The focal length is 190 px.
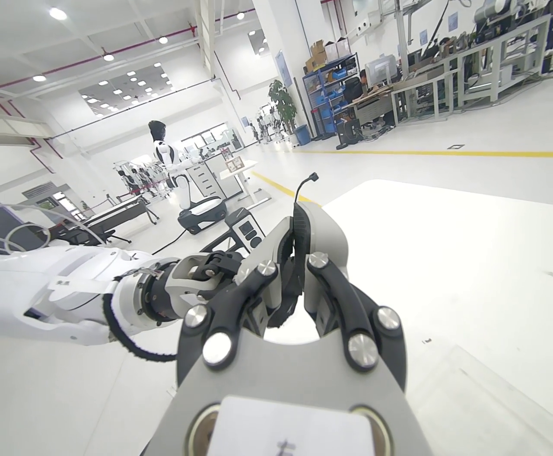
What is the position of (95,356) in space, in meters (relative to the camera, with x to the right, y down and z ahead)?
(-1.514, 1.096, 1.472)

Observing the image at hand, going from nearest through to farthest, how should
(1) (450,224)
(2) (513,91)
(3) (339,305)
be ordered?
(3) (339,305)
(1) (450,224)
(2) (513,91)

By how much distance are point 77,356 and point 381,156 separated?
3732 mm

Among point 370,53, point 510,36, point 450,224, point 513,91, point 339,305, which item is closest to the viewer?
point 339,305

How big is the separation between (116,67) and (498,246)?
7.738 metres

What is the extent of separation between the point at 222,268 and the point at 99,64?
7.676 meters

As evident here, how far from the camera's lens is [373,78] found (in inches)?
132.05

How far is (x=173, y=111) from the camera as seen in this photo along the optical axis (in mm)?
5525

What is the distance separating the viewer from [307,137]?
196.14 inches

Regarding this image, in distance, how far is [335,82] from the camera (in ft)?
13.288

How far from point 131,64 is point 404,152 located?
6931 mm

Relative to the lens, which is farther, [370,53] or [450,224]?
[370,53]

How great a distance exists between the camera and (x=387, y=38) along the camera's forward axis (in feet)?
13.253

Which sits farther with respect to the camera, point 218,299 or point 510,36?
point 510,36

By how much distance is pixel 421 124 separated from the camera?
3.240 metres

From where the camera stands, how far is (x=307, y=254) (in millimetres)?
91

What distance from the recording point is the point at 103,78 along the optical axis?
4.939 metres

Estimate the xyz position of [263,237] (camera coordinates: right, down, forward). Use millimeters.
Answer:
(-44, 36, 282)

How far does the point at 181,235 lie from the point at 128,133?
4.331 m

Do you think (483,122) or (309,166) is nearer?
(483,122)

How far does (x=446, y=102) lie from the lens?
3.237 m

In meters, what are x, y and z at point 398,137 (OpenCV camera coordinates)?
(1.703, -1.212, 3.090)

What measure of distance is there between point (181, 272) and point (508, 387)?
1.186 ft
